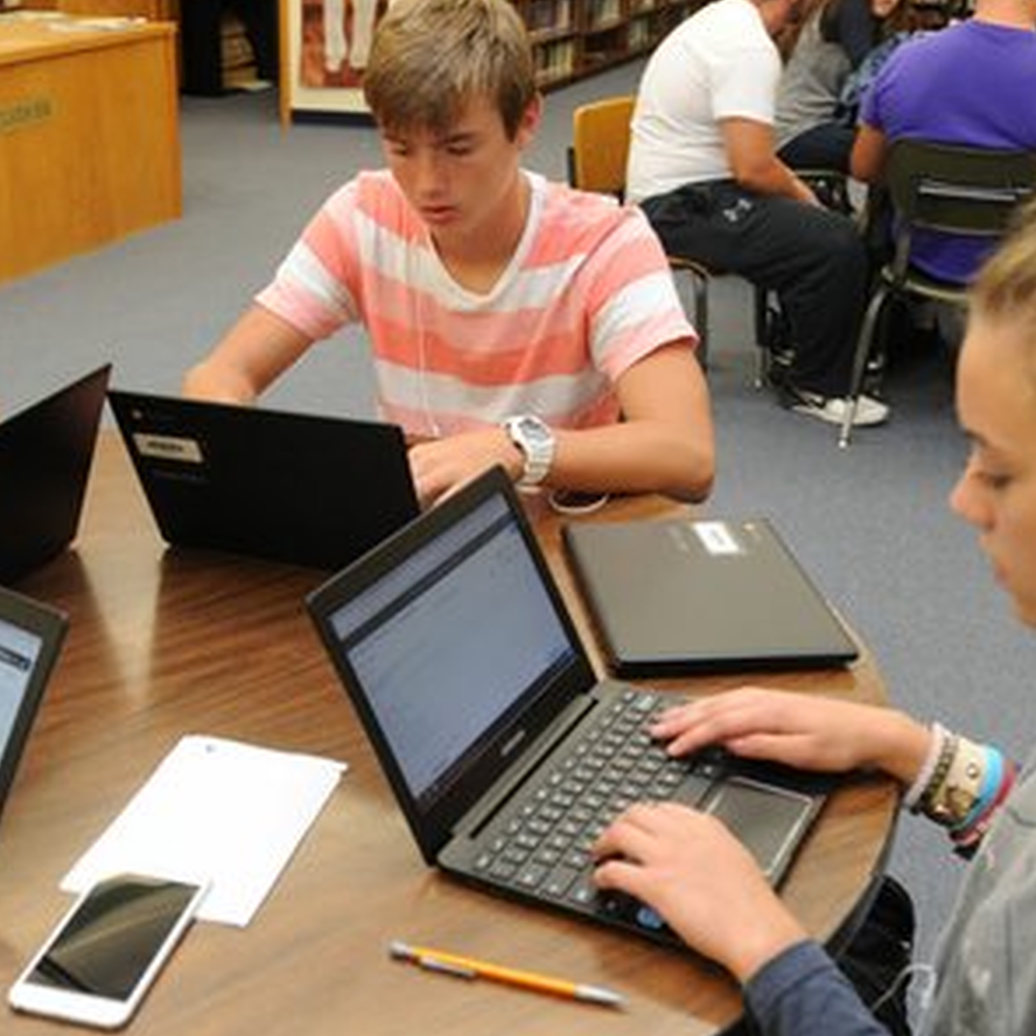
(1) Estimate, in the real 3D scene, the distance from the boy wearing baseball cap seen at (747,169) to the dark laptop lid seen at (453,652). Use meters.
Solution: approximately 3.04 metres
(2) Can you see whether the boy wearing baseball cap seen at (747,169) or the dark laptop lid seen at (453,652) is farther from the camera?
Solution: the boy wearing baseball cap
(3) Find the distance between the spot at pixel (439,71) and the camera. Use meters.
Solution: approximately 1.85 metres
